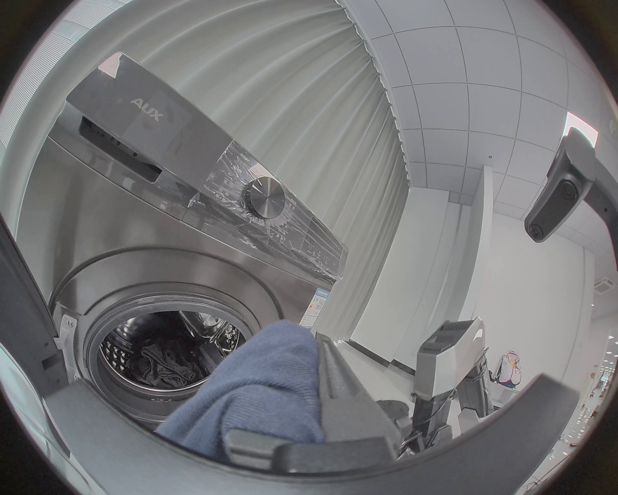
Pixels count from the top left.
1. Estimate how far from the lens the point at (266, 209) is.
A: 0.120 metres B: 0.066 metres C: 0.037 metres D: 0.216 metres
D
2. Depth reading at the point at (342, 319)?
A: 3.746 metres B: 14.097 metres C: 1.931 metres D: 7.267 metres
C
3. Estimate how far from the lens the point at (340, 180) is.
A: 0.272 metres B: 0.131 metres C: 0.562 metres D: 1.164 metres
D
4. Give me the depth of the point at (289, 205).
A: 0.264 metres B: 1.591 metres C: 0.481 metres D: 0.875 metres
A
